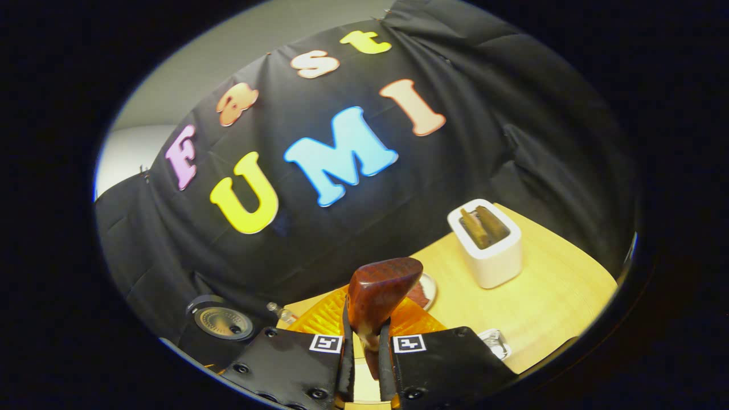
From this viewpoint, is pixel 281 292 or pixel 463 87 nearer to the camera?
pixel 463 87

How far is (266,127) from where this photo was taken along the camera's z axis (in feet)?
1.998

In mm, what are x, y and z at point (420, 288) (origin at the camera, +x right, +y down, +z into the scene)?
(156, 266, 474)

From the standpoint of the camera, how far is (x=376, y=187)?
0.701 m

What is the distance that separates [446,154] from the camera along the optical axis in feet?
2.285

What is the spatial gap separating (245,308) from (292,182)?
0.827 meters

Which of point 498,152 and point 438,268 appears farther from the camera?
point 498,152

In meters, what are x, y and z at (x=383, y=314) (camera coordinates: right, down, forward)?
(0.008, 0.059, 0.077)

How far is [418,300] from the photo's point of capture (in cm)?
43.3

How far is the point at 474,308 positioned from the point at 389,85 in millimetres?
936

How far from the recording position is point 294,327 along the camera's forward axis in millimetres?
74

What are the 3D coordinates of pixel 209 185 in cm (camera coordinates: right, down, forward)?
(-71.2, -11.4, 59.9)

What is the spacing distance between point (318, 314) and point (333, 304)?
0.015m

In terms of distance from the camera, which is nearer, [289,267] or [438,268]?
[438,268]

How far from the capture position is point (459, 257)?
0.512m

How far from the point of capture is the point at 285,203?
2.223 feet

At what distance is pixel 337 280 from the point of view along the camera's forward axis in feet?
2.512

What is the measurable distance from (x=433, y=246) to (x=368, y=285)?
63.3 centimetres

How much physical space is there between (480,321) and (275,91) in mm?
1137

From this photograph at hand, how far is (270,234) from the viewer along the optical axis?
2.265 ft

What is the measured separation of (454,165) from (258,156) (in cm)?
82.4
